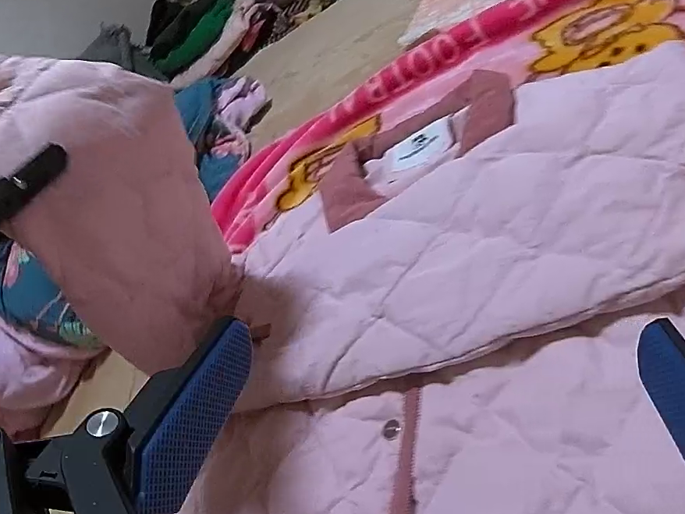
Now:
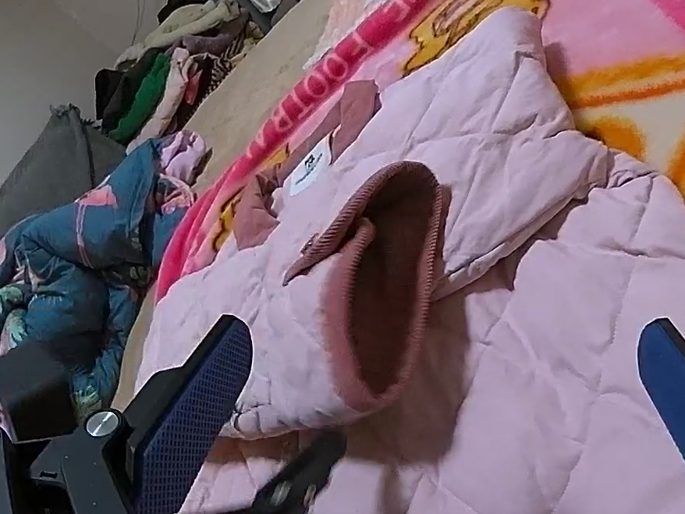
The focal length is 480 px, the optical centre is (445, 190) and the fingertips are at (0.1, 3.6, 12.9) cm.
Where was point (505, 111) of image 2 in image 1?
out of view
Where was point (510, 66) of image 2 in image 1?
out of view
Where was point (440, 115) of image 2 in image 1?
[624, 131]
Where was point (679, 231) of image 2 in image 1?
out of view
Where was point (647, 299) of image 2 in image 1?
out of view
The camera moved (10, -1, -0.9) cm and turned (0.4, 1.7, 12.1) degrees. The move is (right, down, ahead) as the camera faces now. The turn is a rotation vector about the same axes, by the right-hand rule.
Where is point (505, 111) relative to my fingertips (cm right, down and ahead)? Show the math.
In image 1: out of view, so can't triangulate
Depth: about 28.2 cm
Right of the camera = (x - centre x) * depth / focal length = (505 - 445) * 28.2 / 480 = 3.5 cm
Down from the camera = (y - centre y) * depth / focal length = (111 - 190) * 28.2 / 480 = -4.6 cm
Offset = (right, down, depth) - fingertips = (3.5, -4.6, 28.2) - (0.1, 3.6, 12.9) = (3.4, -8.2, 15.3) cm
Between the fingers? no
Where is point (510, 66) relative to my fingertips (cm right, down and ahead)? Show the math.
In image 1: out of view, so can't triangulate
Depth: about 29.7 cm
Right of the camera: about 4.2 cm
Down from the camera: about -7.9 cm
Offset = (right, down, depth) - fingertips = (4.2, -7.9, 29.7) - (0.1, 3.6, 12.9) = (4.1, -11.5, 16.8) cm
Between the fingers? no
